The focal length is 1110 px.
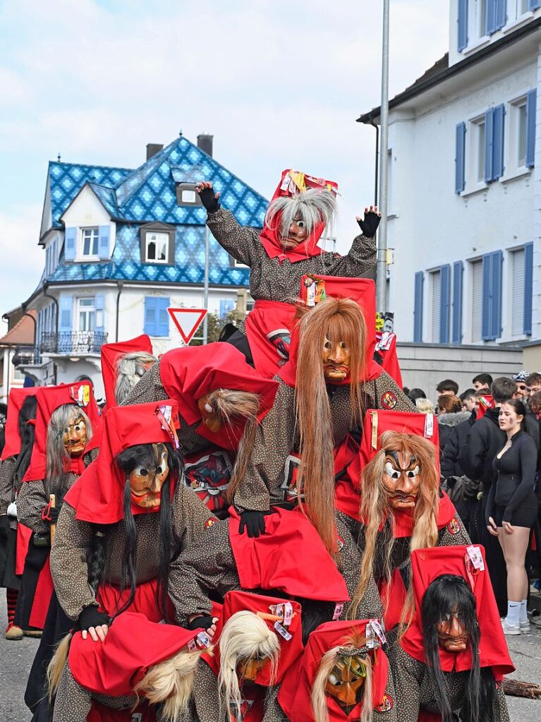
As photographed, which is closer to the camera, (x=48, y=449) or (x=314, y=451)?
(x=314, y=451)

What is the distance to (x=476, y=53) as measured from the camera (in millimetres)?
21234

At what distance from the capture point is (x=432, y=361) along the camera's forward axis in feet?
62.7

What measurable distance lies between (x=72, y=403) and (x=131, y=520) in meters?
2.60

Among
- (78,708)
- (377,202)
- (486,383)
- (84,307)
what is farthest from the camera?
(84,307)

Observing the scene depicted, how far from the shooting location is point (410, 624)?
195 inches

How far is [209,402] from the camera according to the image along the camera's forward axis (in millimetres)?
5191

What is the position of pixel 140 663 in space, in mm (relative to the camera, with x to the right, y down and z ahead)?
(-532, 1238, 4531)

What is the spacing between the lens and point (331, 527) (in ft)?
16.8

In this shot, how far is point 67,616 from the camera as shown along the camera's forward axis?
16.5 feet

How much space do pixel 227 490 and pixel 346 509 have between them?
1.95 ft

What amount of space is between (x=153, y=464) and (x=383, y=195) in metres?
11.5

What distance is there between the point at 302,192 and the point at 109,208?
4067cm

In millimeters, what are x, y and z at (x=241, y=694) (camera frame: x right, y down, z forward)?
(-128, 1477, 4902)

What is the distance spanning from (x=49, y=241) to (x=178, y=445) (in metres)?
47.1

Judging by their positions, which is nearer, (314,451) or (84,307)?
(314,451)

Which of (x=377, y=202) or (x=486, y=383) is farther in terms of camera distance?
(x=377, y=202)

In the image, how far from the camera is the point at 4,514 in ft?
30.6

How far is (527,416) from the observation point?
30.0 ft

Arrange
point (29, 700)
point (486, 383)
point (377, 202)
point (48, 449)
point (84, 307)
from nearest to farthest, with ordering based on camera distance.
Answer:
point (29, 700) → point (48, 449) → point (486, 383) → point (377, 202) → point (84, 307)

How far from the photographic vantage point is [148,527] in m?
4.98

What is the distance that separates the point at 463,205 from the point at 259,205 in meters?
26.8

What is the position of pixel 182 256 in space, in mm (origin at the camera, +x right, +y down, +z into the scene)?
(-3692, -4371, 46281)
